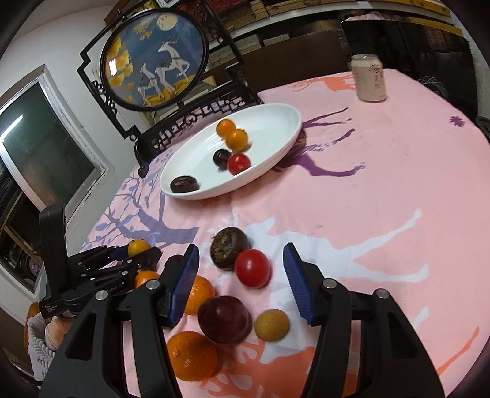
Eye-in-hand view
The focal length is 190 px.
- Starting at the can at (366,66) in the picture, which direction, left or right, leads horizontally to the tan round fruit at (273,322)?
- Left.
- If the photo is rotated 90 degrees clockwise, which ends up farther left: the can at (366,66) or the tan round fruit at (273,322)?
- The tan round fruit.
- Splitting the picture with one vertical line so the tan round fruit at (273,322) and the can at (366,66) land on different sides, which side gets the can at (366,66): left or right?
- Right.
- If a loop walks image rows from top to bottom, which of the can at (366,66) or the tan round fruit at (273,322) does it hit last?
- The tan round fruit.
